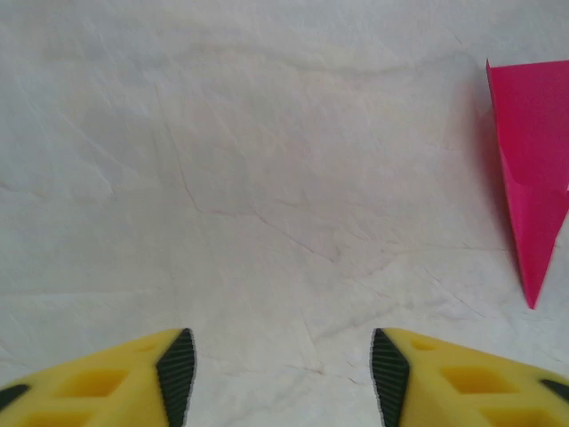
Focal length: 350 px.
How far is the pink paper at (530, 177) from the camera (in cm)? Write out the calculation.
True span ~ 18.9 cm
Endpoints: (527, 65), (535, 303)
Apparent span = sqrt((535 - 527)**2 + (303 - 65)**2) = 238 px
Distance = focal length * true span / apparent span = 350 * 18.9 / 238 = 27.8 cm
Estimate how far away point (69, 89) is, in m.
0.201
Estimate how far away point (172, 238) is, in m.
0.198
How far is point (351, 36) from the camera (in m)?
0.277
